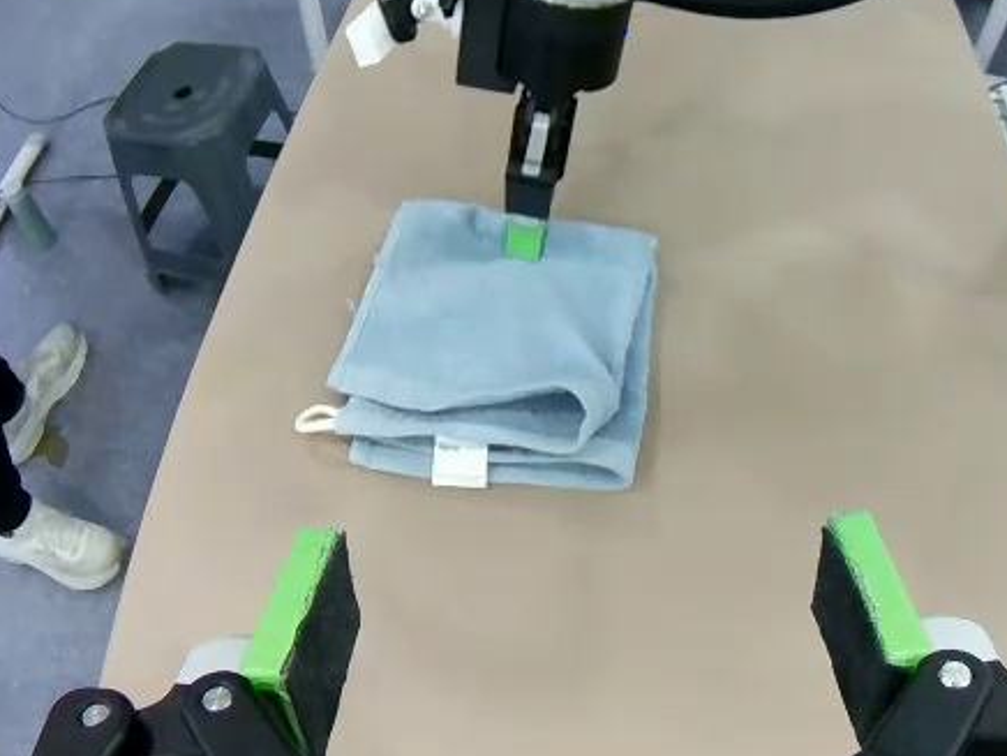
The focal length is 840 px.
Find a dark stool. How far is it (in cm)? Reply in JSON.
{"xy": [188, 119], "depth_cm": 128.9}
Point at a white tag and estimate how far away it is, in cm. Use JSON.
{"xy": [460, 461], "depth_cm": 47.7}
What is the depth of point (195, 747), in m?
0.09
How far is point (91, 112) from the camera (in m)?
1.91
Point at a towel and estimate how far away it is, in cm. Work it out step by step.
Pixel: (476, 345)
Endpoints: (353, 327), (647, 372)
Size in pixels = √((647 - 353)² + (372 - 327)²) = 297 px
Actual size ≈ 18.7 cm
Depth = focal length · actual size / size in pixels = 840 · 18.7 / 297 = 52.9 cm
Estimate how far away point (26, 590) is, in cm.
123.0
